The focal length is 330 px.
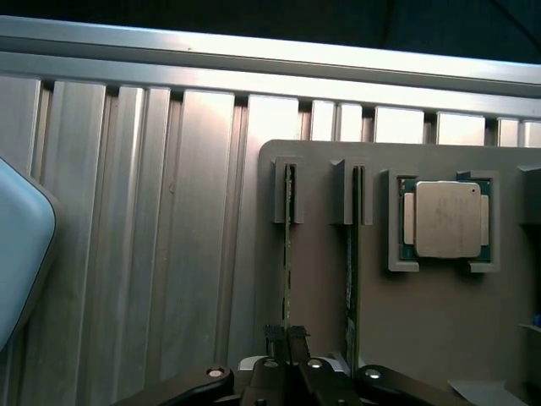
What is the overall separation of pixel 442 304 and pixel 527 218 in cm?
7.3

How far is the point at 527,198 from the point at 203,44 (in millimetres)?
219

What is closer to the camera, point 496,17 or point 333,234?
point 333,234

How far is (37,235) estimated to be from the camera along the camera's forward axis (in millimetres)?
162

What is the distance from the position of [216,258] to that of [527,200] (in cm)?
19.0

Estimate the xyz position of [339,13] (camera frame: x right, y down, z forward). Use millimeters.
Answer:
(228, -633, 1082)

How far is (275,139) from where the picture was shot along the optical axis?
200mm

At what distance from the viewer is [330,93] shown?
0.208 m

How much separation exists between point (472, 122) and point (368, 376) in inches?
7.39

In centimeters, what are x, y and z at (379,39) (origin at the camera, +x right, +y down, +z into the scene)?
(35.9, -55.0, 108.4)

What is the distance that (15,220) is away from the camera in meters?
0.160

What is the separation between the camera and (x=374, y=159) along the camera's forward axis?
20.0cm

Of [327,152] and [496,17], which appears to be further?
[496,17]

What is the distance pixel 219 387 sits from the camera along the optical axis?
0.085m

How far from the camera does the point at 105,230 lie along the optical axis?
0.199 m

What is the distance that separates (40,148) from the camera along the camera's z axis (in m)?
0.200

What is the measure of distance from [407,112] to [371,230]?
0.259ft

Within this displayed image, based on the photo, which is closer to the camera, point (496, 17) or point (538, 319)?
point (538, 319)

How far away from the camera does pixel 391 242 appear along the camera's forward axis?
0.186m

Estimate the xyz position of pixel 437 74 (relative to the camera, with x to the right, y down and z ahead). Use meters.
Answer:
(0.107, -0.084, 0.211)
